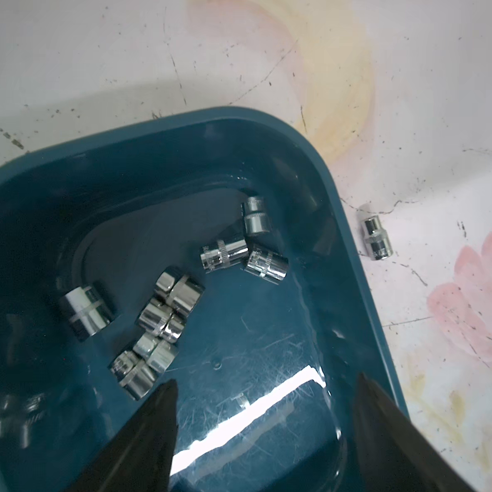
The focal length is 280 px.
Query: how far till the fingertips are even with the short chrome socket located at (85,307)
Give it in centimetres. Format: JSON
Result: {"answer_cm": 5.8}
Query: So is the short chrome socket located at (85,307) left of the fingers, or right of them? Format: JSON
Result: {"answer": "left"}
